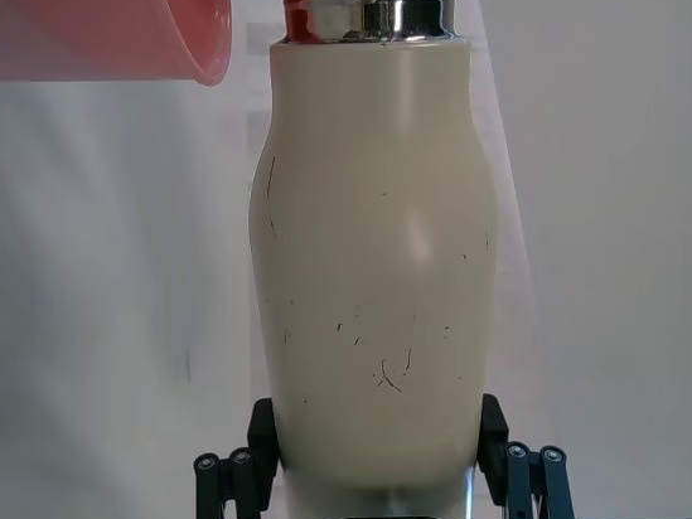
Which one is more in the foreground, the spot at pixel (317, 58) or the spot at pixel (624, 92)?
The spot at pixel (317, 58).
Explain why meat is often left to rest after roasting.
Resting lets the juices settle back through the meat, so less runs out when it is carved.
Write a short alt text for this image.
A scratched cream bottle between the black fingers of a gripper.
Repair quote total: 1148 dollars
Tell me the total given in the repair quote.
The repair quote total is 1148 dollars.
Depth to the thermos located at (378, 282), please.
11.0 cm.
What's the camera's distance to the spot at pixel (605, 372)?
65.5 cm.
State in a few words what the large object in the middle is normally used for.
Holding and carrying drinks.
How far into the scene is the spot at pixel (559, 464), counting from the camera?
13.9 cm.
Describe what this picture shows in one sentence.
A scuffed cream-coloured bottle with a shiny metal top sits between two black gripper fingers, with part of a pink, round-rimmed object at the upper left and a pale surface behind.
